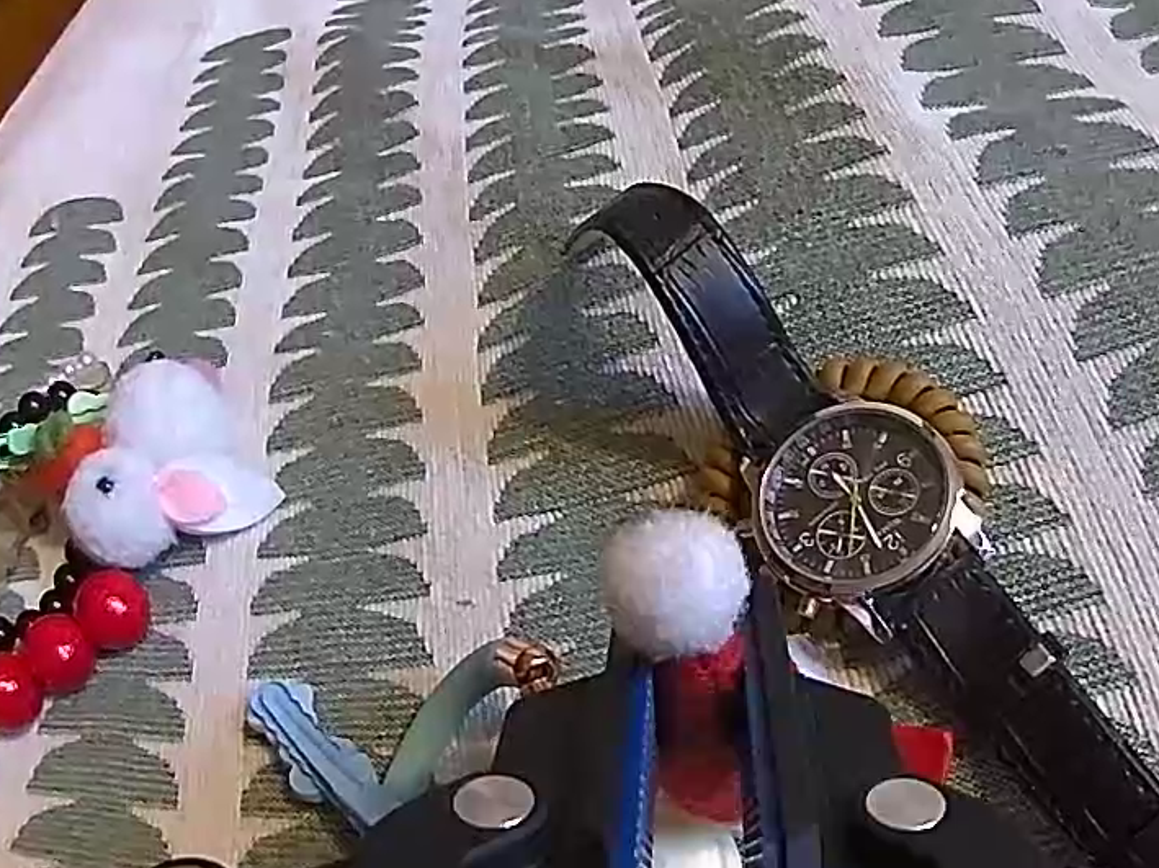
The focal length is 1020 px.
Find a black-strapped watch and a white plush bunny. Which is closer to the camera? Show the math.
Black-strapped watch: at (854, 491), depth ≈ 17.7 cm
White plush bunny: at (146, 478), depth ≈ 21.9 cm
Depths: 17.7 < 21.9
Closer to the camera: black-strapped watch
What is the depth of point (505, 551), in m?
0.207
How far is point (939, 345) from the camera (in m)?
0.201
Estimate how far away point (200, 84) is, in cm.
37.7
